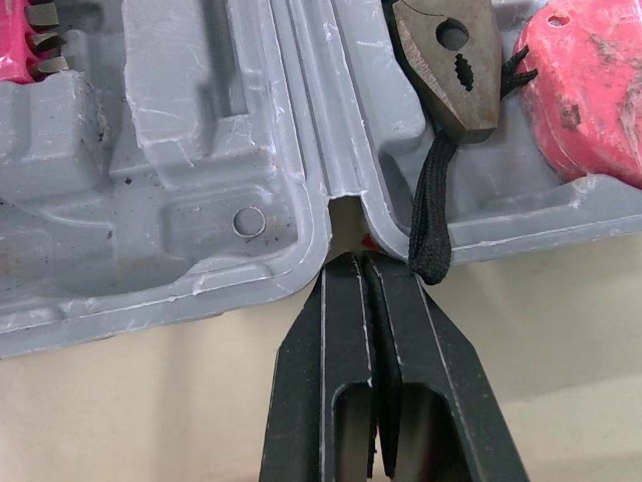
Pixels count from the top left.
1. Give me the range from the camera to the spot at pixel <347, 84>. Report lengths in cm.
9.6 cm
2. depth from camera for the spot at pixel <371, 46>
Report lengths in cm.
10.2 cm
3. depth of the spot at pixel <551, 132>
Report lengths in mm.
101 mm
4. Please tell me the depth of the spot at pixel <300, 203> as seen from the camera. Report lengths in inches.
3.5 in
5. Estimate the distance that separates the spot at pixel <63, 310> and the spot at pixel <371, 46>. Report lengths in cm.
9.5 cm
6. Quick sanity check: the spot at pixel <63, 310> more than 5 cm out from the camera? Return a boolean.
true
